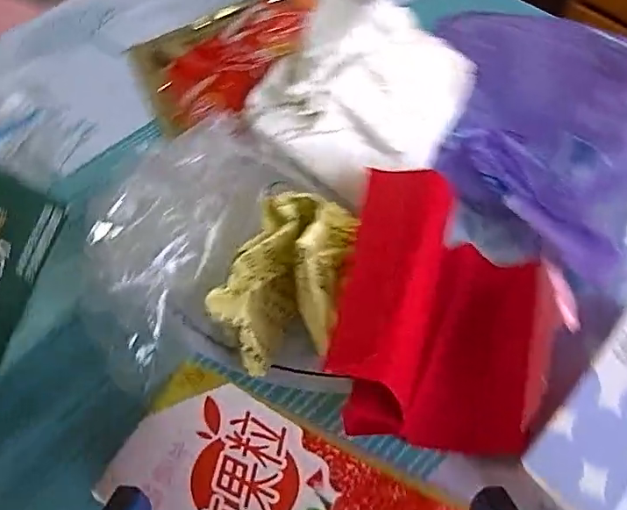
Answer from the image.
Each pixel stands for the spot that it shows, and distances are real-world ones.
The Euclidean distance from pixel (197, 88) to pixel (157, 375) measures 169 mm.
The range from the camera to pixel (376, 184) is 187 mm.
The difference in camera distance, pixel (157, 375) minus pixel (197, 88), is -95 mm.
